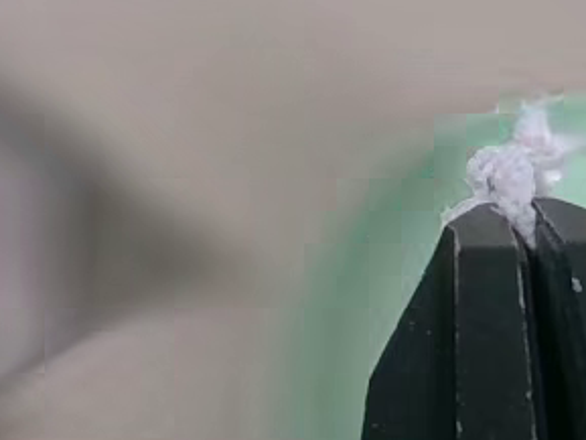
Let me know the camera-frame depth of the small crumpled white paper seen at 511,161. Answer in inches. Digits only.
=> 4.4
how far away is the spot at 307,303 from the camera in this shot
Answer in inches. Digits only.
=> 7.9
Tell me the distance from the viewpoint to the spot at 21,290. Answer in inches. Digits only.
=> 7.9
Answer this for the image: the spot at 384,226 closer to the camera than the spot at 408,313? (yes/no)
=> no
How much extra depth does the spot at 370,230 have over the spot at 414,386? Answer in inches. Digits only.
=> 4.6
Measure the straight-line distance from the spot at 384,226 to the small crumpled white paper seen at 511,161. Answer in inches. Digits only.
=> 3.1
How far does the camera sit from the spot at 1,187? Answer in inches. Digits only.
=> 8.7
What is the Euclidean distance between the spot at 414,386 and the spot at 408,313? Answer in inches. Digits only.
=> 0.4
